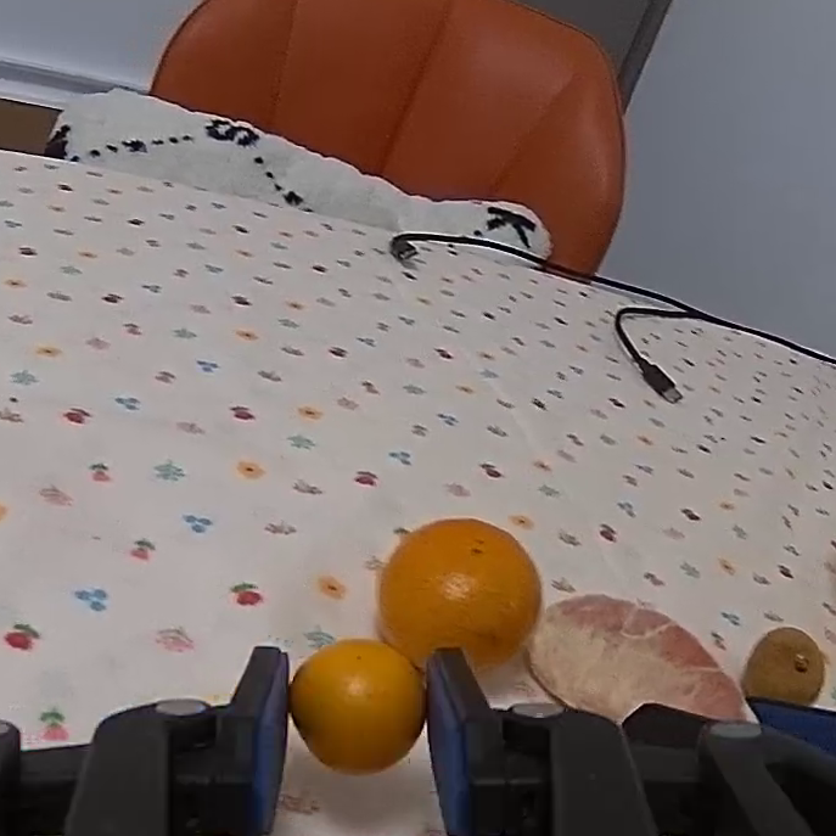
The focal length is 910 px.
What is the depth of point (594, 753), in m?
0.094
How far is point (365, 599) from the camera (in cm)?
23.1
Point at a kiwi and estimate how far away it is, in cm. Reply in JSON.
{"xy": [786, 666], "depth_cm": 23.5}
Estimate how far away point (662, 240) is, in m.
1.595
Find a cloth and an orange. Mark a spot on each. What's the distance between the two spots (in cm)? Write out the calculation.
Cloth: at (117, 128), depth ~ 76.4 cm
Orange: at (455, 584), depth ~ 20.2 cm
Gap across the image ~ 40.8 cm
Depth gap = 76.4 - 20.2 = 56.2 cm
Straight-line distance = sqrt(gap across the image**2 + depth gap**2) = sqrt(40.8**2 + 56.2**2) = 69.4 cm
